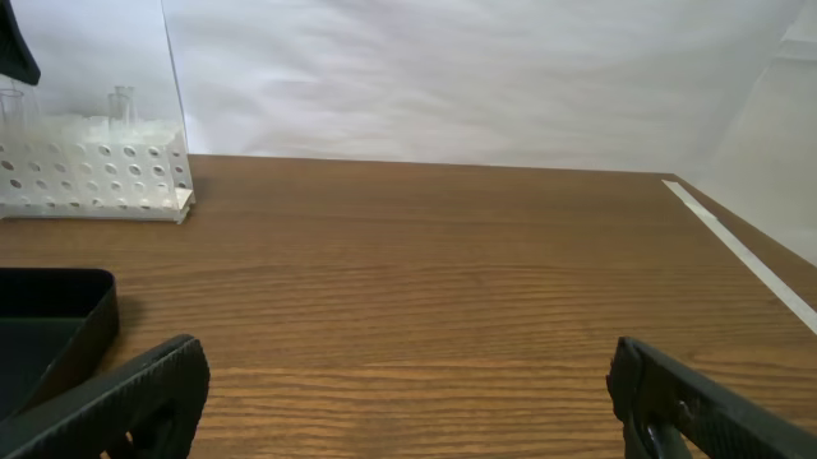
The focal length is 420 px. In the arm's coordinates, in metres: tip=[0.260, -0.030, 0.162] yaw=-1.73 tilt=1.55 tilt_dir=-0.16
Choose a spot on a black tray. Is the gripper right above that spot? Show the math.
Black tray: at (58, 313)
Where the gripper would land: below the picture
Offset right in the picture ≈ -0.257 m
Offset up in the picture ≈ 0.168 m
Picture right, in the arm's axes = (cos(yaw), sin(yaw)) = (cos(-1.73), sin(-1.73)) = (-0.159, -0.987)
Picture up, in the arm's axes = (-sin(yaw), cos(yaw)) = (0.987, -0.159)
Move = offset right * picture right + offset up * picture up = -0.257 * (-0.159, -0.987) + 0.168 * (0.987, -0.159) = (0.207, 0.227) m
Target = tip + move = (0.260, -0.030) + (0.207, 0.227) = (0.467, 0.197) m
Distance to move = sqrt(0.207^2 + 0.227^2) = 0.307 m
Lined up (within 0.02 m)? 0.307 >= 0.02, so no
